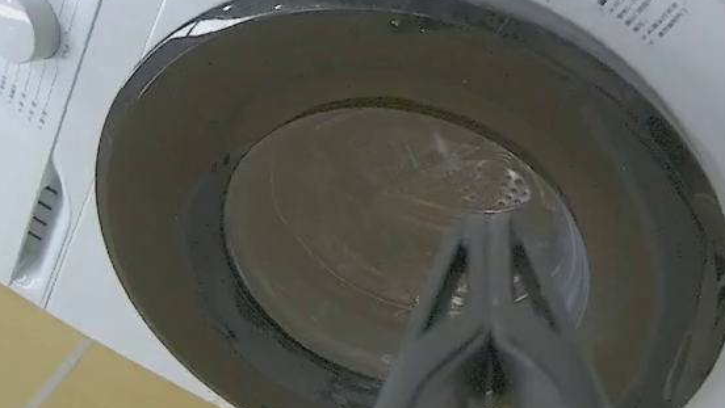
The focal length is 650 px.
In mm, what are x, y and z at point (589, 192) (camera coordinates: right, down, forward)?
(151, -8, 414)

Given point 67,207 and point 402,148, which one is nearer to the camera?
point 402,148

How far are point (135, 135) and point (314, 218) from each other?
153 mm

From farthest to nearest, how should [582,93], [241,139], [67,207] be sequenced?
[67,207], [241,139], [582,93]

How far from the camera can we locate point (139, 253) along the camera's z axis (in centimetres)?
56.0

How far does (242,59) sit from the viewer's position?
0.426m

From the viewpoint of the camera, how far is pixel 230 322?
0.610m

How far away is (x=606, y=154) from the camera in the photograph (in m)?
0.385

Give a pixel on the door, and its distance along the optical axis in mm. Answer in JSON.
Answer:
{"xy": [323, 215], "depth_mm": 561}

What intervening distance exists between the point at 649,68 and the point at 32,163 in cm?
50.3

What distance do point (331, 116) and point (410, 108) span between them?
7.9 cm

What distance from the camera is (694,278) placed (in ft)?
1.353

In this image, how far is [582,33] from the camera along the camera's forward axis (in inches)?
14.64

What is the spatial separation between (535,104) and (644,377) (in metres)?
0.249

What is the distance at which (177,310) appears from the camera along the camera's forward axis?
0.599 metres

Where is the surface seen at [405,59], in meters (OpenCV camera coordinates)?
(0.027, -0.089, 0.394)

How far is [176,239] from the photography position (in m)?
0.554
